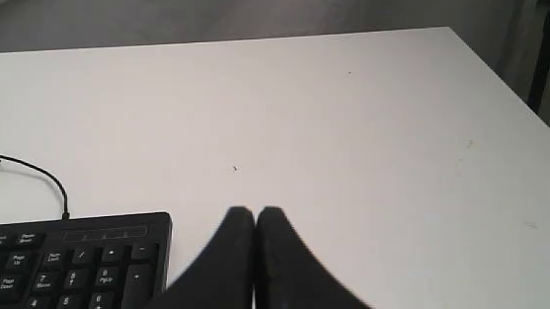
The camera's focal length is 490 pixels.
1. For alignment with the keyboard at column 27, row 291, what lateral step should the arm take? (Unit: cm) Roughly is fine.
left: 14
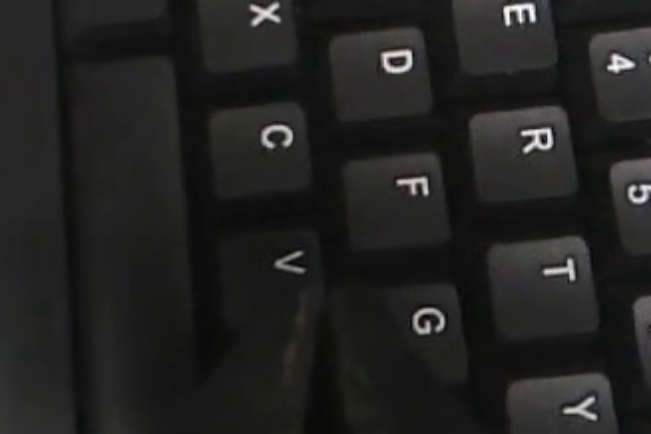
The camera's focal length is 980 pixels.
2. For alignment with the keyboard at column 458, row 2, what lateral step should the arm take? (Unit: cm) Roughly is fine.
right: 2
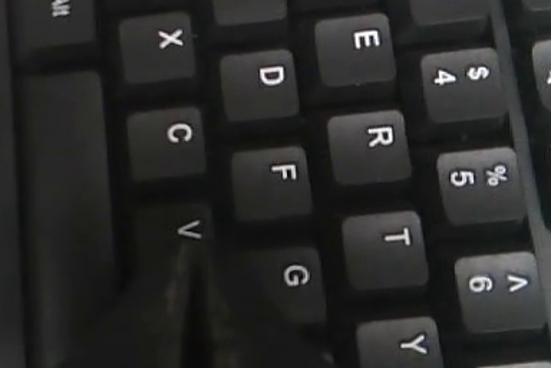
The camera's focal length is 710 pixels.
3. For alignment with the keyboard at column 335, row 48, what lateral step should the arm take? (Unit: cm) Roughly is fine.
right: 3
